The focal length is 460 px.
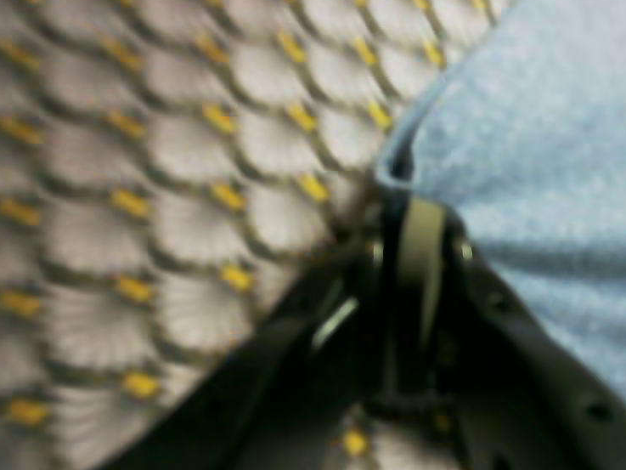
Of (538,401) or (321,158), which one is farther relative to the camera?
(321,158)

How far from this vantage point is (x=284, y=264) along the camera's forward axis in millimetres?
153

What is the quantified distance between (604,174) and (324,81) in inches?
4.39

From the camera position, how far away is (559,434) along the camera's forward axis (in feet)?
0.178

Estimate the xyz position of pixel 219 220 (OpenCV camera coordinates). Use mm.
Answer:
(-29, -4, 157)

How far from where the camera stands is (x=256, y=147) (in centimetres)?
16.7

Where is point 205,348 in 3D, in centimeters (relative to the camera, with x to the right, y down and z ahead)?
(-3.1, 3.4, 14.3)

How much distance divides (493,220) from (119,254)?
11.8 cm

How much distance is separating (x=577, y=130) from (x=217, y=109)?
0.134 meters

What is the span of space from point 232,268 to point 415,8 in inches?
5.13

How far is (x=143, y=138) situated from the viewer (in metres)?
0.165

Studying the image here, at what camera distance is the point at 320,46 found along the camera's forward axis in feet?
0.597

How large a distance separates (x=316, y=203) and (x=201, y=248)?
1.55 inches

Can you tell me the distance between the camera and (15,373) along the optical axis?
139 mm

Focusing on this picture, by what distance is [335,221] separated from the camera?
0.159 m

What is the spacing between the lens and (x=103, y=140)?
0.164 meters

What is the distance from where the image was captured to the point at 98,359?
0.461ft

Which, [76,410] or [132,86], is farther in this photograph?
[132,86]

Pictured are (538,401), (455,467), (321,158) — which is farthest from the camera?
(321,158)

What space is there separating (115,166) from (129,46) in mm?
45

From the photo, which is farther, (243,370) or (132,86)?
(132,86)

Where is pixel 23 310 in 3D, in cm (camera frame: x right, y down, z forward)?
(-7.9, 2.2, 14.5)

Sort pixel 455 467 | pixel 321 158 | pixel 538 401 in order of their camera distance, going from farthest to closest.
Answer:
pixel 321 158 → pixel 455 467 → pixel 538 401
